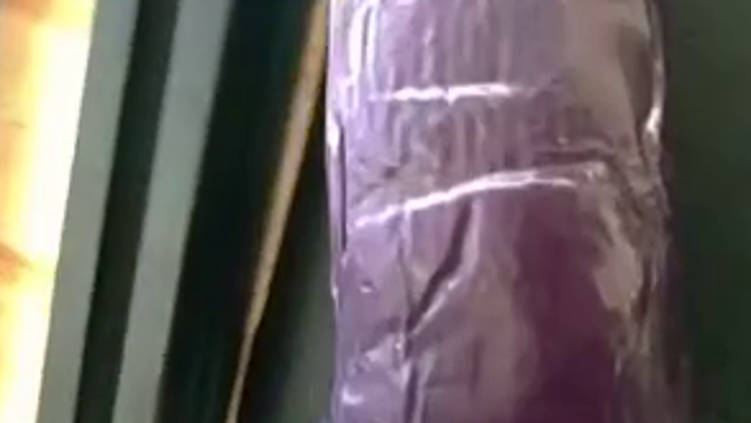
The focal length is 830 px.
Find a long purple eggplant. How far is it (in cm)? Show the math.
Position in the image: (511, 401)
Endpoints: (336, 306), (671, 295)
Apparent size = √((671 − 336)² + (306 − 295)²) = 335 px
Actual size ≈ 3.1 cm
Depth = focal length × actual size / apparent size = 830 × 3.1 / 335 = 7.7 cm
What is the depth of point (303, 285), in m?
0.126
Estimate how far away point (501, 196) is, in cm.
7.3
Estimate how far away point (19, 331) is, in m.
0.138
